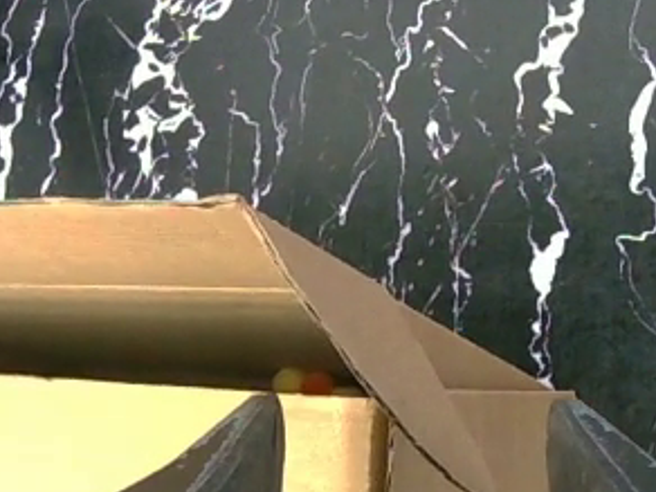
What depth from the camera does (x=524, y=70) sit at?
388mm

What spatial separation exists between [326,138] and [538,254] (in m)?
0.121

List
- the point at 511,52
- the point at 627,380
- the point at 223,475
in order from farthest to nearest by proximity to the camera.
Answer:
the point at 511,52, the point at 627,380, the point at 223,475

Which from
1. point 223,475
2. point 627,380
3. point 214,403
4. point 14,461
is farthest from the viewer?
point 627,380

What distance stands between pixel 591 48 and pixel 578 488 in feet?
0.976

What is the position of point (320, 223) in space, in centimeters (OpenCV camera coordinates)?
(-0.3, -1.0, 41.7)

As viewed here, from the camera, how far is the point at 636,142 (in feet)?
1.169

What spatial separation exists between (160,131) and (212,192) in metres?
0.050

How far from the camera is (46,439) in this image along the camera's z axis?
0.219 m

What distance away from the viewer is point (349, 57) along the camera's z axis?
1.418ft

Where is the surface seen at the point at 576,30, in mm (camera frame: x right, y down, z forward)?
(109, -94, 381)

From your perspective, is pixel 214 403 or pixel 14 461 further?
pixel 14 461

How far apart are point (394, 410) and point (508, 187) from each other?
0.225m

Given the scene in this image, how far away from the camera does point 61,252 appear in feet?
0.630

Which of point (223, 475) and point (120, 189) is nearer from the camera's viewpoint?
point (223, 475)

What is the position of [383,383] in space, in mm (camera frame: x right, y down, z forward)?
(11, 26, 167)

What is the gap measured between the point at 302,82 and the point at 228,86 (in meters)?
0.044

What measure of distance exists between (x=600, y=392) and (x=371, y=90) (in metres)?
0.178

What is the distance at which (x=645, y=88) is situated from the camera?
0.360 metres

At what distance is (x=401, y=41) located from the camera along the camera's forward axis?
42.1cm

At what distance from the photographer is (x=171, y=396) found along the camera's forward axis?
0.675 feet

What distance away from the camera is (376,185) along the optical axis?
16.06 inches

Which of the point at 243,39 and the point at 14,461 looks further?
the point at 243,39
